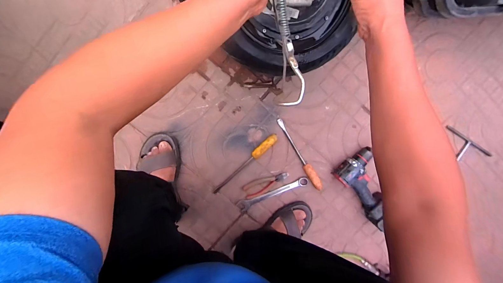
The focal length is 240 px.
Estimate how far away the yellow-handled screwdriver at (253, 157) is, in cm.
72.4
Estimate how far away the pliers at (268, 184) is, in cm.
74.3
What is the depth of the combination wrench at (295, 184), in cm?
76.6
